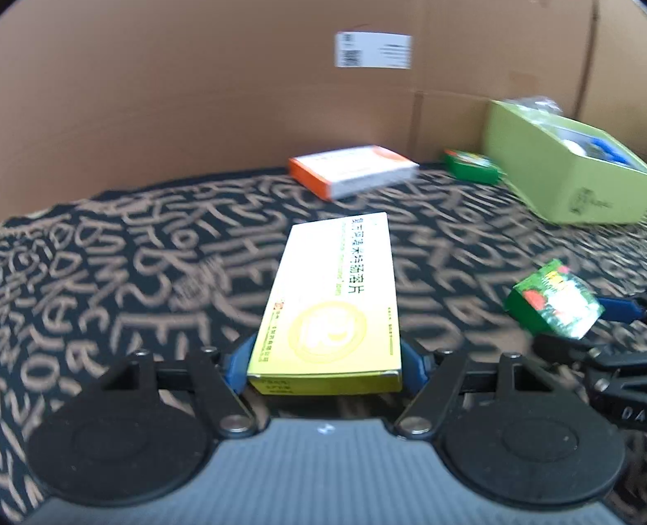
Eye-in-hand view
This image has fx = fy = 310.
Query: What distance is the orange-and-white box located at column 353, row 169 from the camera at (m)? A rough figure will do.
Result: Roughly 0.28 m
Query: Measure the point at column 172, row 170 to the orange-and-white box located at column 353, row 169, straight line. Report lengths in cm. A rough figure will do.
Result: Roughly 20 cm
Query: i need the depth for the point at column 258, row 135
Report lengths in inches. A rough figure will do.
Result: Roughly 12 in
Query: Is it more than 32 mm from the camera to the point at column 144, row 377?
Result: Yes
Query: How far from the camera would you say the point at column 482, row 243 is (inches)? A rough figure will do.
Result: Roughly 9 in
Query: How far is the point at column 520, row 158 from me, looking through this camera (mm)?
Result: Roughly 289 mm
